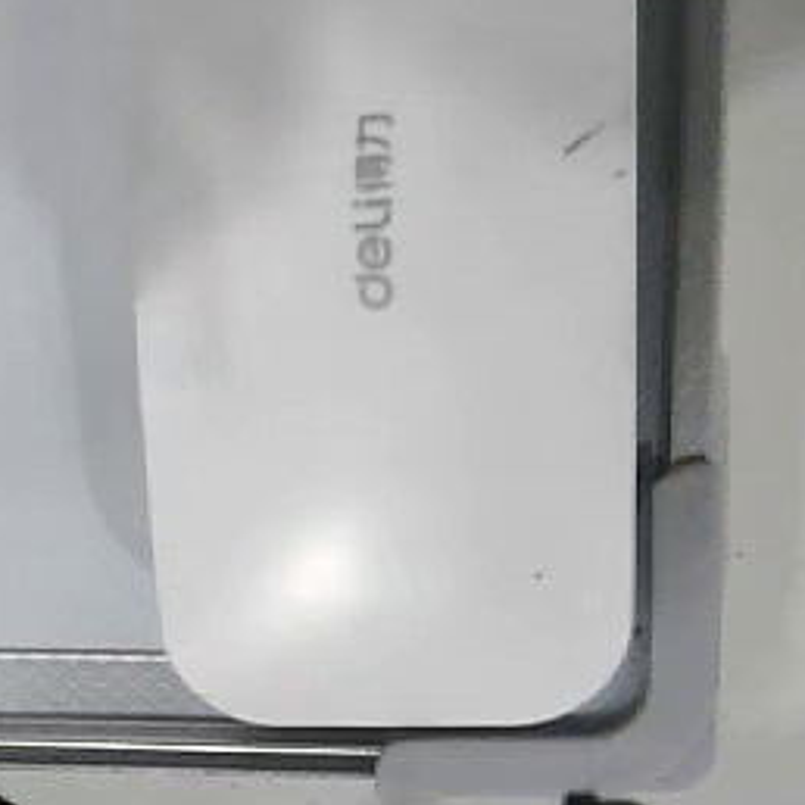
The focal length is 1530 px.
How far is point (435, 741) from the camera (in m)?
0.220
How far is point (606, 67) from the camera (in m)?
0.176
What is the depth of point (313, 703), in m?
0.202
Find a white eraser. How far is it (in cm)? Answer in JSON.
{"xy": [400, 329], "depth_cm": 18.4}
